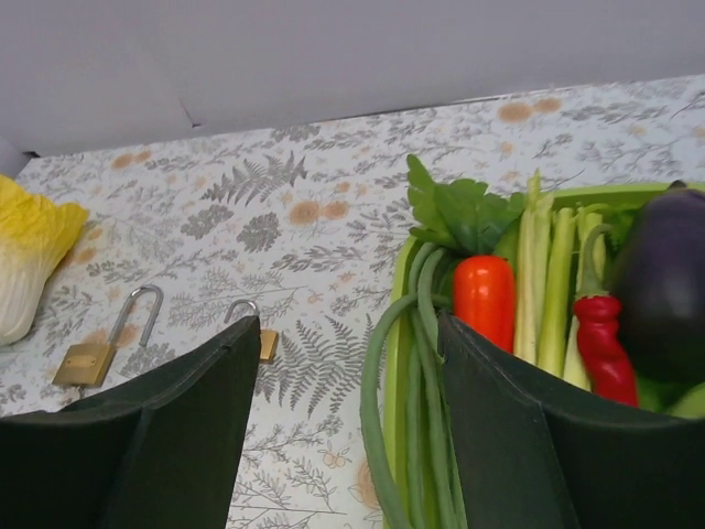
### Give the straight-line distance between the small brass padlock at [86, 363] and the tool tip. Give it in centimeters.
The gap between the jaw tips and the small brass padlock at [86, 363] is about 42.8 cm.

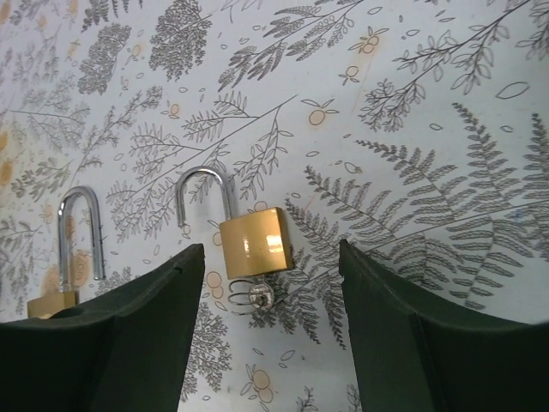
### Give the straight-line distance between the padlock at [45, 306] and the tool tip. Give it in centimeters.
The gap between the jaw tips and the padlock at [45, 306] is about 21.8 cm.

